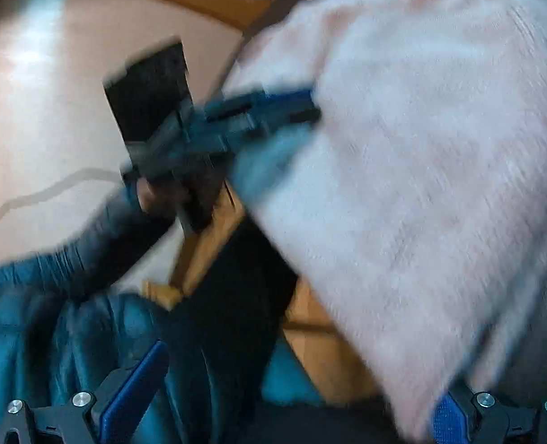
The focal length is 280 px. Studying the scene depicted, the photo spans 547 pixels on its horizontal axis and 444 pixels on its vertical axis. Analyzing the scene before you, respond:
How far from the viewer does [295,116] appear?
20.5 cm

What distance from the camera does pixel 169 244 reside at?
203.3 centimetres

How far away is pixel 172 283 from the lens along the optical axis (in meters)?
2.145

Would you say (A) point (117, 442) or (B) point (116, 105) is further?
(B) point (116, 105)

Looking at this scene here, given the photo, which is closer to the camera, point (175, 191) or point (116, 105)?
point (116, 105)

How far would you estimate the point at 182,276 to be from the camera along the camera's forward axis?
2164mm

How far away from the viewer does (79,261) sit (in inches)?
13.73

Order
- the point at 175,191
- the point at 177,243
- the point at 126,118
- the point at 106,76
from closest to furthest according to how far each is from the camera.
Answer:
the point at 126,118, the point at 175,191, the point at 106,76, the point at 177,243

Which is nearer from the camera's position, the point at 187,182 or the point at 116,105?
the point at 116,105

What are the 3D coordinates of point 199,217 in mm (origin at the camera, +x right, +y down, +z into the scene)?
(-83, -6, 301)

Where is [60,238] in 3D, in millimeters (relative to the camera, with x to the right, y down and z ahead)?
(-1662, 77, 1682)

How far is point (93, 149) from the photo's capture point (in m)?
1.580

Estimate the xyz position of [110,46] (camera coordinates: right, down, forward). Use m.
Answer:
(-1.097, -1.226, 1.341)

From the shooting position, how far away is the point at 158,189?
0.262 meters

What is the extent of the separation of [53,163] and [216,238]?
1.396 meters

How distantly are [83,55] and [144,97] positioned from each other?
191.3 centimetres

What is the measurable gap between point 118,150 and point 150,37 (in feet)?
2.735

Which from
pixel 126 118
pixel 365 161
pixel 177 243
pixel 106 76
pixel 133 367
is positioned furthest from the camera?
pixel 177 243

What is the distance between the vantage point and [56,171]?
4.920 ft

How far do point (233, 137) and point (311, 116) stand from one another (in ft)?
0.207

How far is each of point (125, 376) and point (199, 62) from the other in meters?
2.017

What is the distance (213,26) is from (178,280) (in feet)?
6.574

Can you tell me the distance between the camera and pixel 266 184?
0.757 feet
